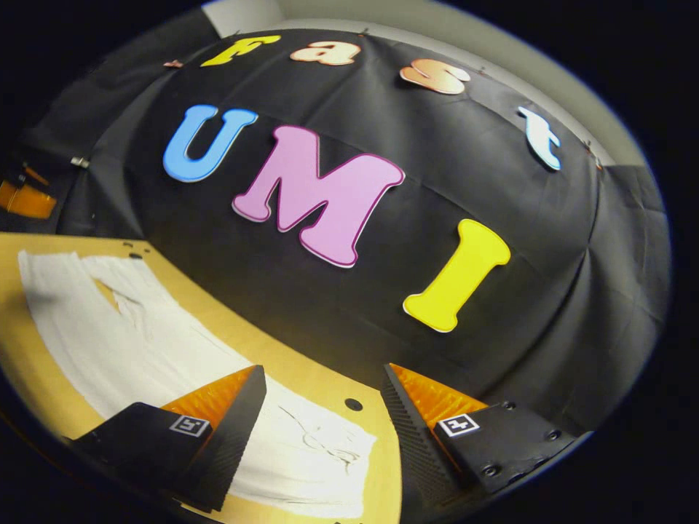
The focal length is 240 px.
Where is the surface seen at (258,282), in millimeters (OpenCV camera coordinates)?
(-239, 62, 575)

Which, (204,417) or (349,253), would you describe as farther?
(349,253)

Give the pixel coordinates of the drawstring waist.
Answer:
(320, 447)

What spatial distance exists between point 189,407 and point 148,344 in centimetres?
38.9

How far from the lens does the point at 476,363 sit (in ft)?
1.832

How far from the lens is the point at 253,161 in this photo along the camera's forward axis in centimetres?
50.0

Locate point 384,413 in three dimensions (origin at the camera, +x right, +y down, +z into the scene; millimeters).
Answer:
(111, 455, 495)

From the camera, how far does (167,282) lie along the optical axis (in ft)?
1.699

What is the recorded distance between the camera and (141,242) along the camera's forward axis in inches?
23.60

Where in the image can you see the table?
[8, 335]

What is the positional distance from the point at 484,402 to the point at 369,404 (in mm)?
451

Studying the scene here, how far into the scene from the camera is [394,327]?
569mm

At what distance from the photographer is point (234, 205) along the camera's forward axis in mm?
523

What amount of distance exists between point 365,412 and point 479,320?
1.314 feet

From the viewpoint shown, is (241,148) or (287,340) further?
(287,340)

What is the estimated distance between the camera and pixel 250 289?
58.2 centimetres

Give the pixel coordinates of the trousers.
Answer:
(143, 350)

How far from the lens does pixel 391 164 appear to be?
482 millimetres

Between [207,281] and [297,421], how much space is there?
49.9cm
